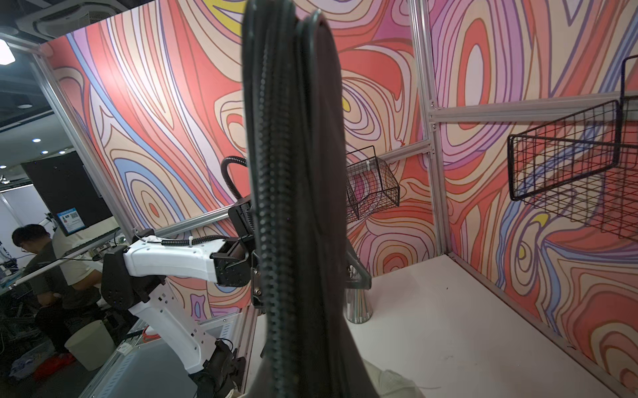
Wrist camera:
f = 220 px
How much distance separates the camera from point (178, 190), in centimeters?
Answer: 73
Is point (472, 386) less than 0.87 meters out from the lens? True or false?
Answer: true
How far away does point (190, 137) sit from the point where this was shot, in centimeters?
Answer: 68
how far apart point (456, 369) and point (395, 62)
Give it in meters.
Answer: 0.75
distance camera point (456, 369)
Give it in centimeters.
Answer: 48
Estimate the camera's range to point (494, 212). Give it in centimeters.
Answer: 59
